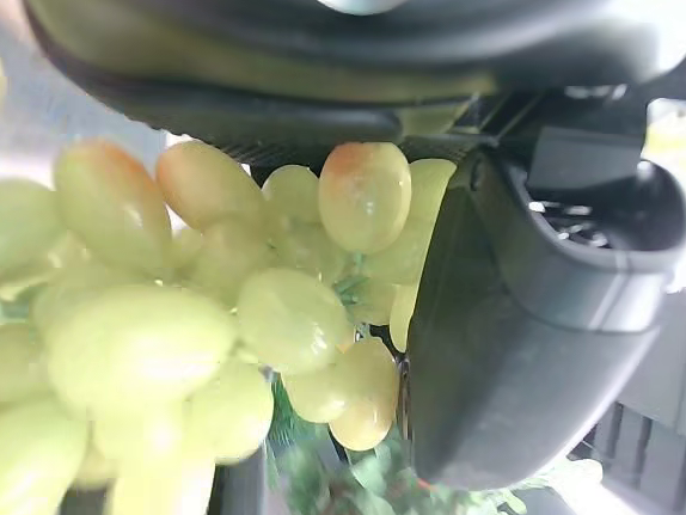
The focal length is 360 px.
What's the range from the camera to pixel (x=55, y=267), in cm?
8
What's the range from the camera to pixel (x=347, y=228), in cm?
8
What's the range from the camera to pixel (x=17, y=437), in cm?
7
What's the range from the camera to pixel (x=654, y=318), in cm?
5
What's the range from the camera to pixel (x=79, y=472), in cm?
8
What's the range from the camera to pixel (x=197, y=185), in cm?
9
Tell me the distance between the camera and pixel (x=220, y=160). Give it in cm.
9
